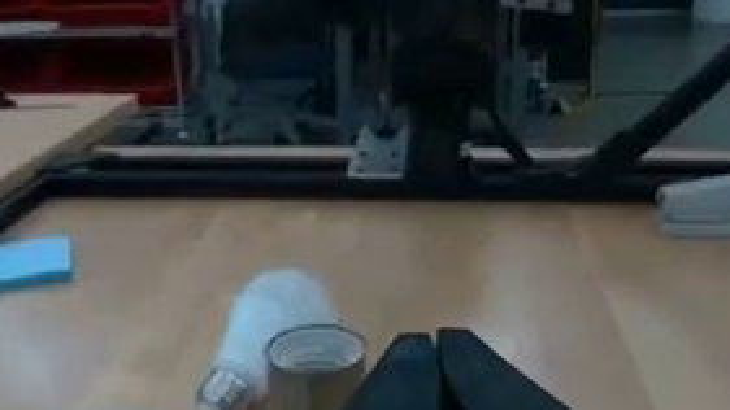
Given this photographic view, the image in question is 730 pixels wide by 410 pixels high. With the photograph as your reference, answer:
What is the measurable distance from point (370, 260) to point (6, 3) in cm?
299.5

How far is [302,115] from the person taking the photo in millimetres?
3481

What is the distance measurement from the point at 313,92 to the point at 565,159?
2.772m

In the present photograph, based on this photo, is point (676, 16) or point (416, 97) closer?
point (416, 97)

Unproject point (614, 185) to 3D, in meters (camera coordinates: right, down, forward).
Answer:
(0.217, -0.017, 0.734)

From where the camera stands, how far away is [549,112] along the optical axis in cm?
374.9

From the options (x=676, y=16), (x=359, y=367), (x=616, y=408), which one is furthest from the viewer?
(x=676, y=16)

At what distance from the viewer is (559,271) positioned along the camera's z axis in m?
0.601

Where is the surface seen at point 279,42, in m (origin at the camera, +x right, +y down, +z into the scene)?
(-0.339, -0.641, 3.351)

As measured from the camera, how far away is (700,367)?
1.552ft

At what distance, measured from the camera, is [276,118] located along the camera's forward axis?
3.501m

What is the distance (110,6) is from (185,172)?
2.538 meters

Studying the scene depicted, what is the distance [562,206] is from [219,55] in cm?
291.2

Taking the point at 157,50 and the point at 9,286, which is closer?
the point at 9,286

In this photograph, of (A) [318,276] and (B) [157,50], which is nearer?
(A) [318,276]

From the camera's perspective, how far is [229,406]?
411mm

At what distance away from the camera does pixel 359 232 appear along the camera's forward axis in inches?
26.59

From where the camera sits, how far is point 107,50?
3201 mm

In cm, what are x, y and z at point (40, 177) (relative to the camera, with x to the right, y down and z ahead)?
(-29.3, -2.4, 75.9)

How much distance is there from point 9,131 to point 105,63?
2.339 meters

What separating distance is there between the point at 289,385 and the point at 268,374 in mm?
10

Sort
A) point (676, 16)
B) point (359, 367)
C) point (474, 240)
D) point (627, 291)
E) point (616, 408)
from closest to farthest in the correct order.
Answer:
point (359, 367) → point (616, 408) → point (627, 291) → point (474, 240) → point (676, 16)

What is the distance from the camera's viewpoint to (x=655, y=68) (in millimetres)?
4476
